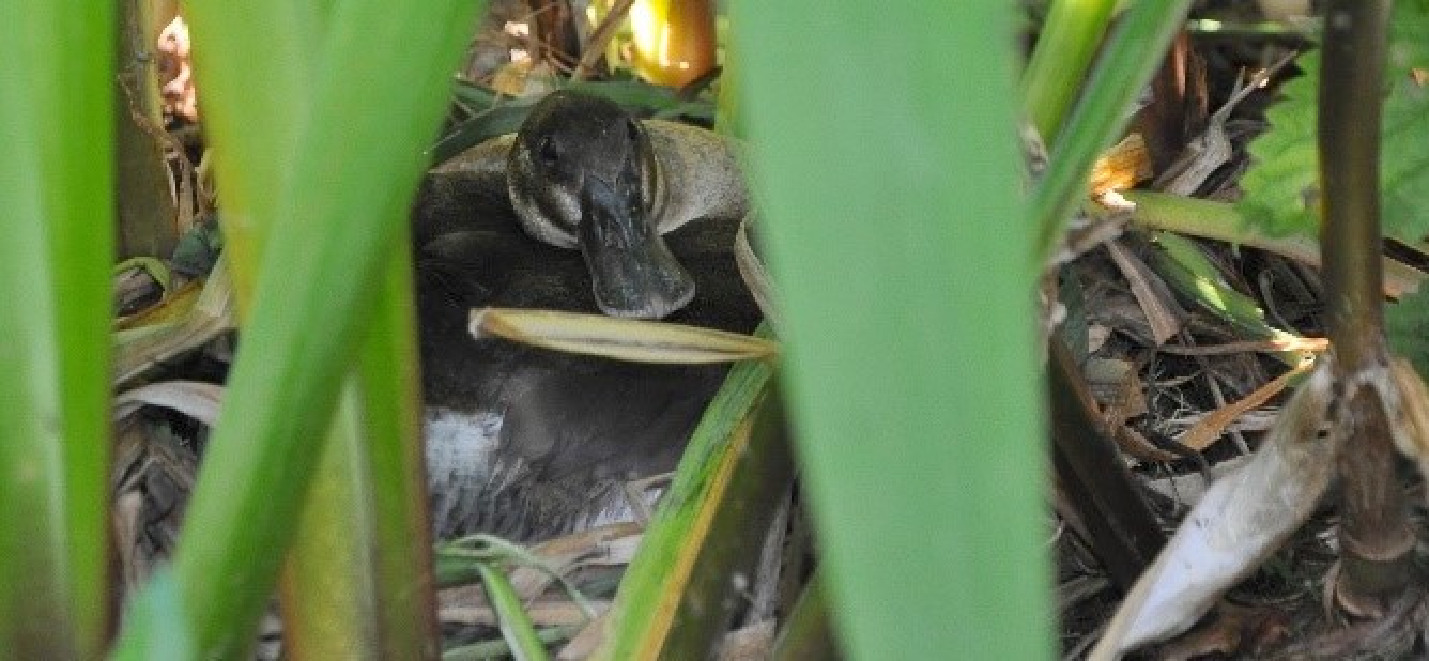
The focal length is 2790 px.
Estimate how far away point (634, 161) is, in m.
1.042
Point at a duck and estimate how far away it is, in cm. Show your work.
Location: (576, 259)
Endpoints: (503, 533), (627, 114)
Apparent span = √((627 − 503)² + (533 − 114)²) = 437 px
Physical span ≈ 15.0 cm
Depth = focal length × physical span ÷ apparent span = 2790 × 15.0 ÷ 437 = 95.8 cm
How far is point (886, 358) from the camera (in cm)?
49.9
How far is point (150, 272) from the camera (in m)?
0.890
